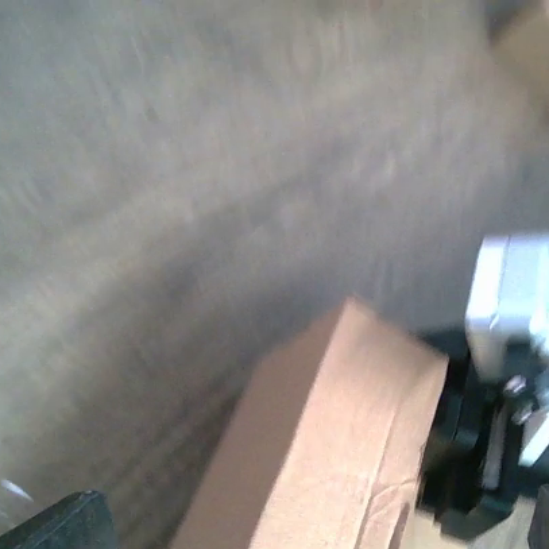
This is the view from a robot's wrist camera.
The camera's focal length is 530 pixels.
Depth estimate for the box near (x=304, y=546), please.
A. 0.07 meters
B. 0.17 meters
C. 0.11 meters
B.
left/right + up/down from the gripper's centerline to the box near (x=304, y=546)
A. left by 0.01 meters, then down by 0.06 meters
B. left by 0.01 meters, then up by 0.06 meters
A.
